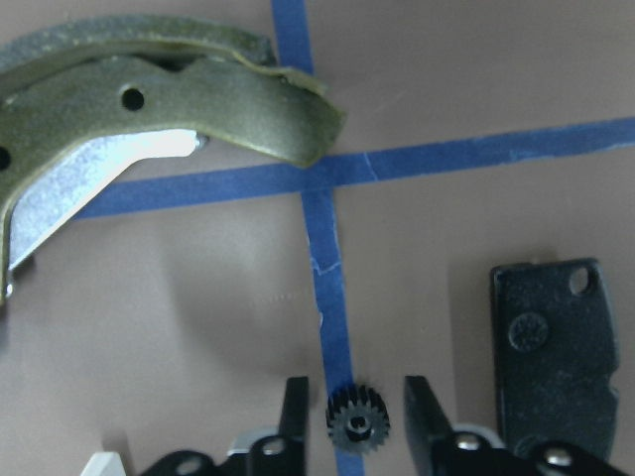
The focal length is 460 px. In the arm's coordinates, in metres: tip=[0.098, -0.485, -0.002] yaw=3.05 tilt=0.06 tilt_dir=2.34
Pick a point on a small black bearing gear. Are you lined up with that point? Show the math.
Small black bearing gear: pixel (356, 424)
Going straight down, the gripper lands at: (355, 404)
Gap right in the image ≈ 0.000 m
Gap up in the image ≈ -0.005 m
Image right, in the arm's axes = (cos(yaw), sin(yaw)) = (cos(3.05), sin(3.05)) = (-0.996, 0.091)
Image up, in the arm's axes = (-sin(yaw), cos(yaw)) = (-0.091, -0.996)
Move = gap right × image right + gap up × image up = 0.000 × (-0.996, 0.091) + (-0.005) × (-0.091, -0.996) = (0.000, 0.005) m
New position = tip + move = (0.098, -0.485) + (0.000, 0.005) = (0.098, -0.480) m
Length of the move = √(0.000² + 0.005²) = 0.005 m
Lined up (within 0.02 m)? 0.005 < 0.02, so yes
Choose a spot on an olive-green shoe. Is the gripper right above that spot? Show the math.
Olive-green shoe: pixel (150, 89)
Going straight down, the gripper lands at: (355, 404)
Gap right in the image ≈ -0.057 m
Gap up in the image ≈ 0.103 m
Image right, in the arm's axes = (cos(yaw), sin(yaw)) = (cos(3.05), sin(3.05)) = (-0.996, 0.091)
Image up, in the arm's axes = (-sin(yaw), cos(yaw)) = (-0.091, -0.996)
Move = gap right × image right + gap up × image up = -0.057 × (-0.996, 0.091) + 0.103 × (-0.091, -0.996) = (0.047, -0.108) m
New position = tip + move = (0.098, -0.485) + (0.047, -0.108) = (0.145, -0.593) m
Length of the move = √(0.047² + (-0.108)²) = 0.118 m
Lined up (within 0.02 m)? 0.118 ≥ 0.02, so no
